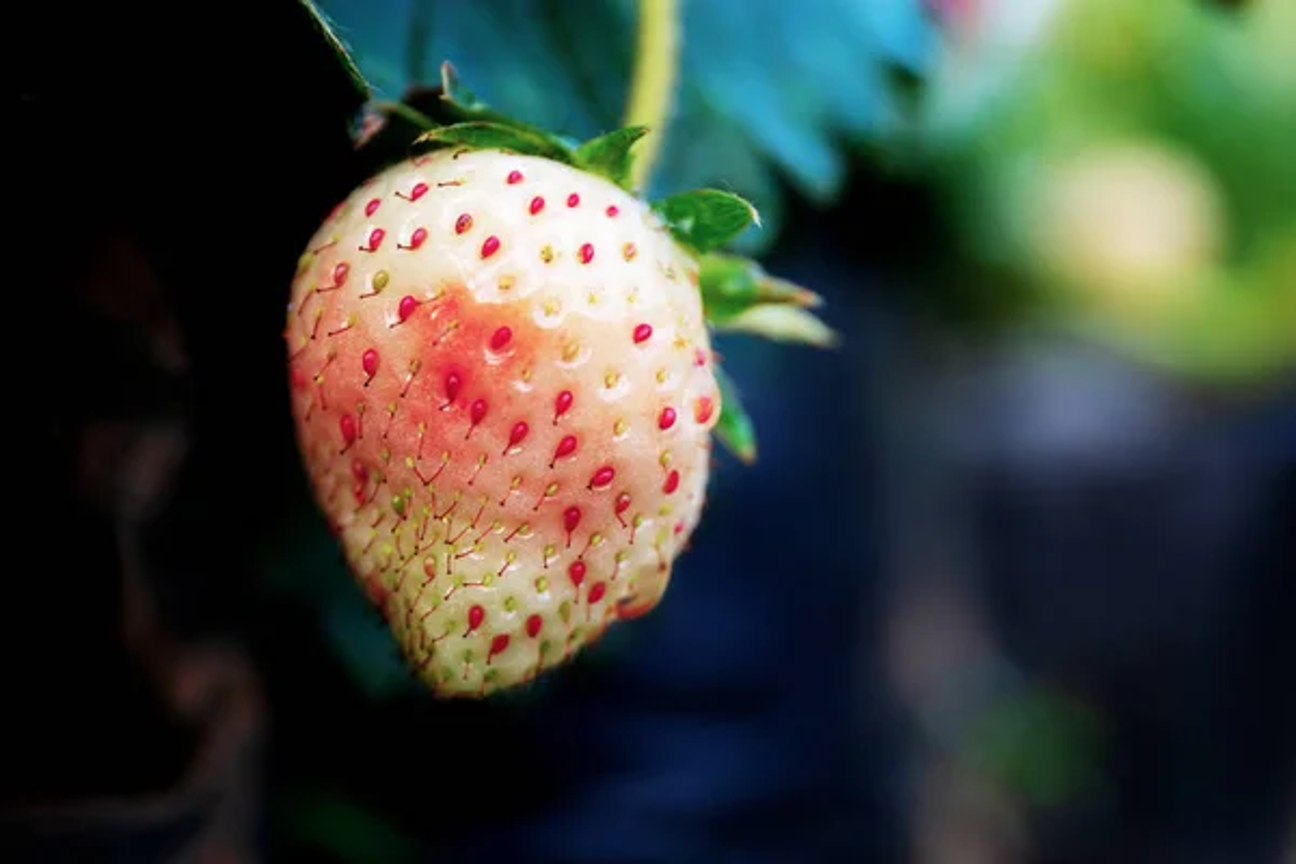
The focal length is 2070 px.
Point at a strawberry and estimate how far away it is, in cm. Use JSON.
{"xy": [506, 398], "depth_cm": 14.7}
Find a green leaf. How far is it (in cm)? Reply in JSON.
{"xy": [497, 139], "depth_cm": 15.4}
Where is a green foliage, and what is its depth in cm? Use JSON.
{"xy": [705, 219], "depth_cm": 15.6}
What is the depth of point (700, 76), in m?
0.205
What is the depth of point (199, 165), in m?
0.169
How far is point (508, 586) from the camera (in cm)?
15.2
